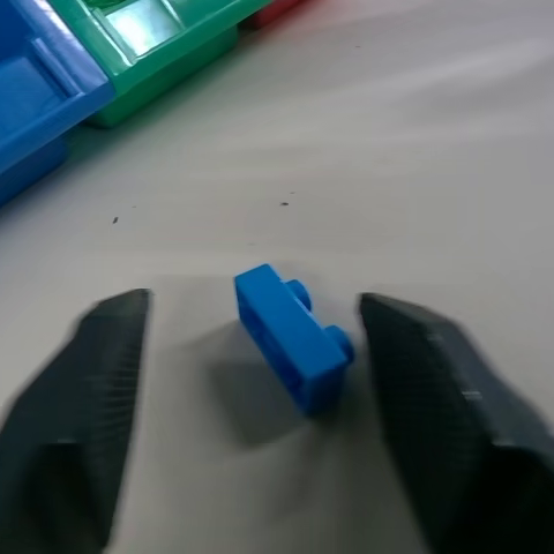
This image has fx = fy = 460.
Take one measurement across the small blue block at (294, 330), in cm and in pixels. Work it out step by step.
Actual size ~ 3.5 cm
Endpoints: (252, 269), (338, 394)
Size in pixels = sqrt((338 - 252)**2 + (394 - 269)**2) = 152 px
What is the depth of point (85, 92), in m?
0.15
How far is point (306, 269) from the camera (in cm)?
12.5
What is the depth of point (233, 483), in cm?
8.8
